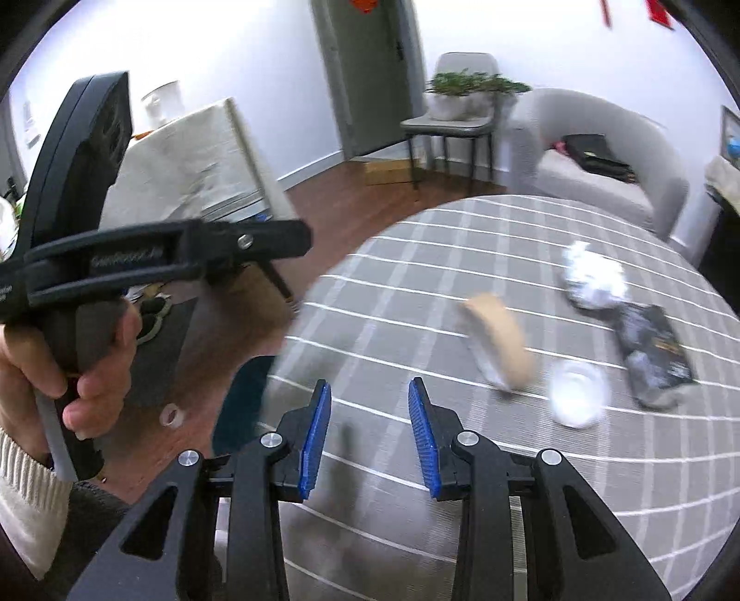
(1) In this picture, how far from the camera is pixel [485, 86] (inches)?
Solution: 37.0 inches.
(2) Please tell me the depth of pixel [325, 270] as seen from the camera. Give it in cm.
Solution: 112.4 centimetres.
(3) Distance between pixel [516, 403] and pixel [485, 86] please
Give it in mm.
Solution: 1451 millimetres.
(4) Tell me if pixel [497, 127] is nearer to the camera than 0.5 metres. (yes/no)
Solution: No.
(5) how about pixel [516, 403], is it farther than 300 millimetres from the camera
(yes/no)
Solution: No.
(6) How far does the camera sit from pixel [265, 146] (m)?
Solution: 1.655 metres.
